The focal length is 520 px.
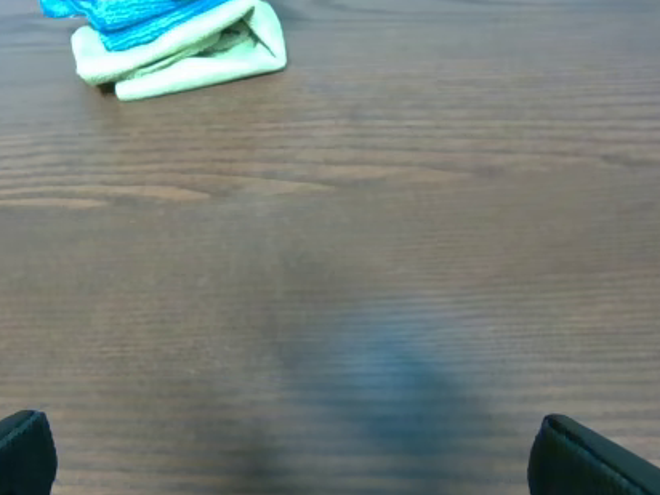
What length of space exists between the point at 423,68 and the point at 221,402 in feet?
0.971

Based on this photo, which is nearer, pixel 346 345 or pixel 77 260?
pixel 346 345

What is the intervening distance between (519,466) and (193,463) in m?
0.131

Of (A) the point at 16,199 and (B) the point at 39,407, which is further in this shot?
(A) the point at 16,199

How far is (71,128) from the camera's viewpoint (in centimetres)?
35.4

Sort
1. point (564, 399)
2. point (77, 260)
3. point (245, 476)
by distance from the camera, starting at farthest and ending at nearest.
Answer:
point (77, 260)
point (564, 399)
point (245, 476)

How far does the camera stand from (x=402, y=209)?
304 mm

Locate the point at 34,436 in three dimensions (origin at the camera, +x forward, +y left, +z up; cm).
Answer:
(8.6, 5.2, -3.3)

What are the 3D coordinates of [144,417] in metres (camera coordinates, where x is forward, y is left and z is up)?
(0.219, 0.081, -0.074)

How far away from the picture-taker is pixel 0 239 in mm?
285

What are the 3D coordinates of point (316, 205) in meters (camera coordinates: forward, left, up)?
(0.305, 0.009, 0.024)

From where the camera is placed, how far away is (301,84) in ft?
1.278

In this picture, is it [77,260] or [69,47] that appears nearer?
[77,260]

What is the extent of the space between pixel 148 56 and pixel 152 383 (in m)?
0.240

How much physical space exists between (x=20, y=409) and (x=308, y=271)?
5.91 inches

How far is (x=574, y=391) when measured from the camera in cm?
23.2

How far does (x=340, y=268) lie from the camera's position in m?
0.275

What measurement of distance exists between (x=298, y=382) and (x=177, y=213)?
0.129m

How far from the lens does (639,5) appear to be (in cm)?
46.8

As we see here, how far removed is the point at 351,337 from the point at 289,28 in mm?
309

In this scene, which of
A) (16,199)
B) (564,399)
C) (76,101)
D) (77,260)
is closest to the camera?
(564,399)

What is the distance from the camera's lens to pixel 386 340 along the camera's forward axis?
0.811 feet

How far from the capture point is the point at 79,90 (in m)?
0.386
